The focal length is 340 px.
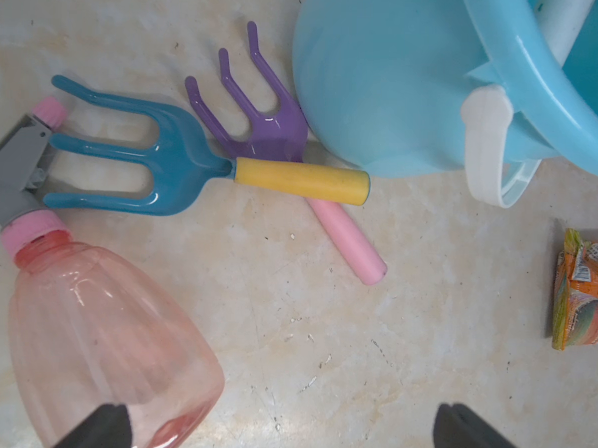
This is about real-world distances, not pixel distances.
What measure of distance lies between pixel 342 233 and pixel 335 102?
0.10 meters

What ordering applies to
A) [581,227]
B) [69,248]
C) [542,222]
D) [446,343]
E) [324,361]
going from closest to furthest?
[69,248], [324,361], [446,343], [542,222], [581,227]

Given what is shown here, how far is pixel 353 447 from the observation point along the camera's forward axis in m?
0.30

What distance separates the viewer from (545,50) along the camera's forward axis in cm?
11.8

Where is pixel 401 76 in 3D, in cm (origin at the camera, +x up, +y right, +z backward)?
(6.8, 5.0, -17.0)

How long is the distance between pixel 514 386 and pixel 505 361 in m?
0.03

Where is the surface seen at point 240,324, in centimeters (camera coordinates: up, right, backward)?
(-7.1, -4.5, -25.1)

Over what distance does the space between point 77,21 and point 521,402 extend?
0.54 metres

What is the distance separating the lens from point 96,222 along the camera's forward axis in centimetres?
20.7

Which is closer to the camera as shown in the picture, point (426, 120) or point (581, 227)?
point (426, 120)

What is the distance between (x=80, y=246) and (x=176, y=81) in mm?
127

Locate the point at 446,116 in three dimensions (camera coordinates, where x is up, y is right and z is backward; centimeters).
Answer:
(4.8, 7.0, -16.7)

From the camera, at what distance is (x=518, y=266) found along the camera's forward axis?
0.41 meters

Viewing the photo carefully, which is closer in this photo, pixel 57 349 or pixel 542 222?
pixel 57 349

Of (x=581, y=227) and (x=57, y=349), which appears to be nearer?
(x=57, y=349)

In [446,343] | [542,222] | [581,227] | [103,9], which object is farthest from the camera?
[581,227]

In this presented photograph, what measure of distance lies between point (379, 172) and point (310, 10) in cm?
11.8

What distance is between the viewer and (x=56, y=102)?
0.18 m

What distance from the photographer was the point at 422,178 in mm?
340

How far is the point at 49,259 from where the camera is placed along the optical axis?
15.8 cm

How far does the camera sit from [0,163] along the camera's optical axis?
17.1 cm

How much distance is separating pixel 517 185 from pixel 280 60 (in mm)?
190

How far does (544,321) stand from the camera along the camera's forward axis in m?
0.43
